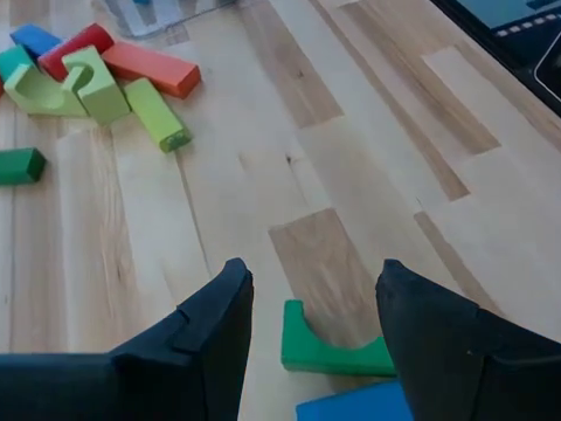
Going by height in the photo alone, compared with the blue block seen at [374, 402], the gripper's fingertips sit higher.
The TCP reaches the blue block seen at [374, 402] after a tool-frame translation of 34 mm to the right, 86 mm down and 38 mm forward.
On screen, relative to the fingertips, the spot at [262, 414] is lower.
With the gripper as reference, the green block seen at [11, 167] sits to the left.
